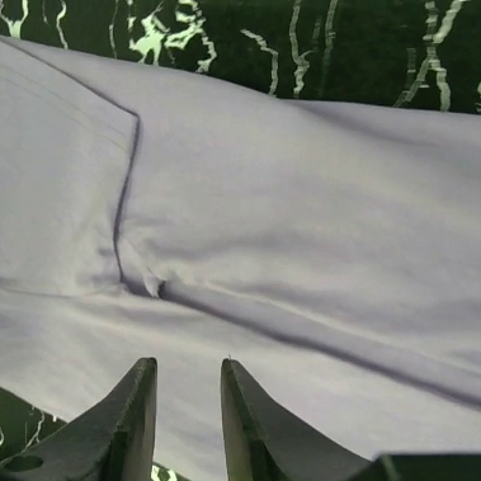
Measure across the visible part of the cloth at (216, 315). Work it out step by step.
Real span ≈ 21.9 cm
Opposite edges: (187, 477), (257, 93)
Apparent span = √((257 - 187)² + (477 - 93)²) = 390 px
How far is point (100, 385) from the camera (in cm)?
31.8
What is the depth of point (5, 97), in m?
0.304
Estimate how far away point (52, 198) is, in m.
0.303
